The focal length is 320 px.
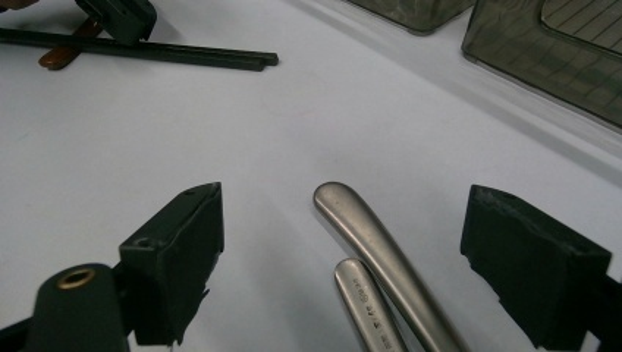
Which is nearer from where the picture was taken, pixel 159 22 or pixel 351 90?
pixel 351 90

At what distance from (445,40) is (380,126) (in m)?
0.09

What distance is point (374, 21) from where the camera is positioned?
22.3cm

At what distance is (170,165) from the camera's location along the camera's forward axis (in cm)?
16.3

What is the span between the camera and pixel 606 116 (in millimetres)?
150

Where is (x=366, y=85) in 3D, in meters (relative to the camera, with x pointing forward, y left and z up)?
(0.184, -0.032, 0.052)

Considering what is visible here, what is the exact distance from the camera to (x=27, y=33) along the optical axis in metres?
0.24

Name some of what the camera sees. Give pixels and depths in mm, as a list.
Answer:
- brown stick (66,52): 229 mm

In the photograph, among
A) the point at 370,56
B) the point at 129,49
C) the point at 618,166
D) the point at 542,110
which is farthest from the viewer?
the point at 129,49

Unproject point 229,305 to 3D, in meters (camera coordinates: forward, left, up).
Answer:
(0.119, 0.030, -0.049)

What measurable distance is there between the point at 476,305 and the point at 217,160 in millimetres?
128

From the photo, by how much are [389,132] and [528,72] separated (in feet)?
0.27

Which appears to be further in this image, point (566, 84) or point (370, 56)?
point (370, 56)

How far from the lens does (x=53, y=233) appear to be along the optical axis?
0.15 meters

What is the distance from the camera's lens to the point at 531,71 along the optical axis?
0.538 feet

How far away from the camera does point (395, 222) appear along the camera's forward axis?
132 millimetres

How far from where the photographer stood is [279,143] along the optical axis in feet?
0.54

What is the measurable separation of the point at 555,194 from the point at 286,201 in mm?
113
